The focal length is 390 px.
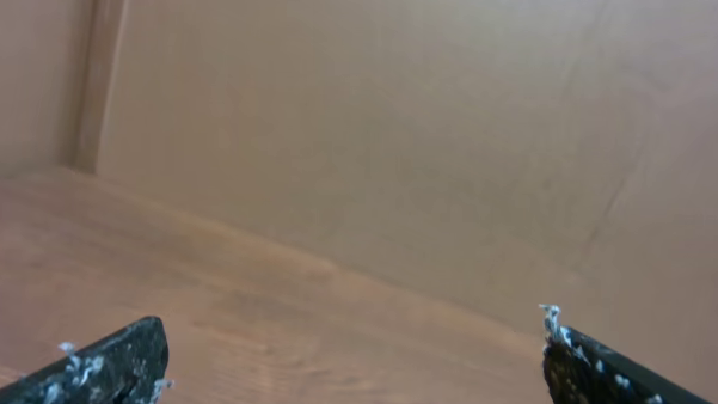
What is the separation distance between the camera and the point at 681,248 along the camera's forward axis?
0.587 m

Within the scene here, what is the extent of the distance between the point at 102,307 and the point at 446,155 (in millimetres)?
479

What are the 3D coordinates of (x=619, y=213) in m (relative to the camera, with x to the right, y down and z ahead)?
(0.399, 0.017, 0.586)

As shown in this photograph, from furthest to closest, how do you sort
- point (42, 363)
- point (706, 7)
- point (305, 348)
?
point (706, 7) → point (305, 348) → point (42, 363)

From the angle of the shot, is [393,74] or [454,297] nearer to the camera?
[393,74]

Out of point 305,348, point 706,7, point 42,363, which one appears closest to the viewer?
point 42,363

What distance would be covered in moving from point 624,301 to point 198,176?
728mm

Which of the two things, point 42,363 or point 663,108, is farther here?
point 663,108

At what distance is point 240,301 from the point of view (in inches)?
18.65

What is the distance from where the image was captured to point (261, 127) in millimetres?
623

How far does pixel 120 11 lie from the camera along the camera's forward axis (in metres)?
0.609

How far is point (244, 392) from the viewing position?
347 millimetres

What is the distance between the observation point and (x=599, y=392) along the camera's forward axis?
0.075m

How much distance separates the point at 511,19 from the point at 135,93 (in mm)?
595

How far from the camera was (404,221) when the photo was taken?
0.629m

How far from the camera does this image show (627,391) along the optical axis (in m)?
0.067

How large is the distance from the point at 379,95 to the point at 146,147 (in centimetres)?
40.3

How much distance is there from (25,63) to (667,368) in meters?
1.107

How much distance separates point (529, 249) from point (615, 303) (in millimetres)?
168

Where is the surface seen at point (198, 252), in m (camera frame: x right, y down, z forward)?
(-0.226, 0.072, 0.548)

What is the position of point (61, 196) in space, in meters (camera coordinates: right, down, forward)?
(-0.443, -0.008, 0.577)

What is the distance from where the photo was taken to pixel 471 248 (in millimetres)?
626

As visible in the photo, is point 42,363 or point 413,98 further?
point 413,98
